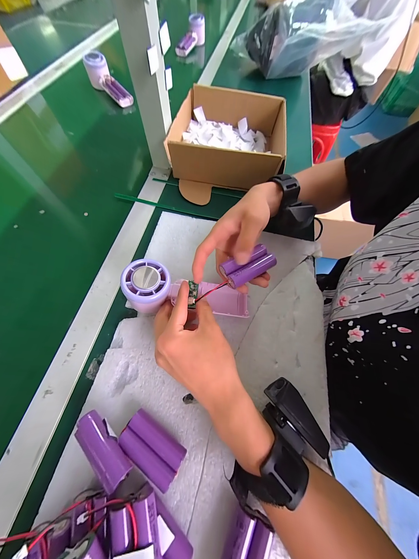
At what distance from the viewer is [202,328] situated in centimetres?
19.3

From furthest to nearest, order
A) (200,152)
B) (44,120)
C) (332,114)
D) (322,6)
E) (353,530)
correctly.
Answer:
(332,114) > (44,120) > (322,6) > (200,152) > (353,530)

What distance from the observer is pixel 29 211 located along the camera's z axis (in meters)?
0.571

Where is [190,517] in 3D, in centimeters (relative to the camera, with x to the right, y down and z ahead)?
(-1.8, 22.9, 17.4)

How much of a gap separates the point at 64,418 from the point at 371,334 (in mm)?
362

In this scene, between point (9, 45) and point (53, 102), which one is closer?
point (9, 45)

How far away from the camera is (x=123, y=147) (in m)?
0.614

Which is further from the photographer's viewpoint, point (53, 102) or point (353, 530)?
point (53, 102)

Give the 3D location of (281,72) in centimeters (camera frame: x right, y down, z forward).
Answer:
(21.5, -61.6, 53.9)

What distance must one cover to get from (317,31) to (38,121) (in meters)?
0.788

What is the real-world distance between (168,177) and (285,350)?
0.380 meters

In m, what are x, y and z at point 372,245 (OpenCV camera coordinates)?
(0.195, -0.041, 0.216)

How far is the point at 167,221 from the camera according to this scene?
31.5 cm

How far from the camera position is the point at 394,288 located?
0.652ft

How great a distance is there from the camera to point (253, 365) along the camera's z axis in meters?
0.232

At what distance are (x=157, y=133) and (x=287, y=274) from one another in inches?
13.13

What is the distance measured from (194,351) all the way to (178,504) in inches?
6.07

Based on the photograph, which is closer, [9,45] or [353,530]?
[353,530]

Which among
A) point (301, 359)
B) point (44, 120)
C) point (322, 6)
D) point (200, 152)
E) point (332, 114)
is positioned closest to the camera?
point (301, 359)

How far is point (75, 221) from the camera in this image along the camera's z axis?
666mm

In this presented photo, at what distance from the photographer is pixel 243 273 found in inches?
8.55

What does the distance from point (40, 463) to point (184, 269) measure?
0.268 m

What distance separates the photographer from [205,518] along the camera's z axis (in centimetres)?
17.4
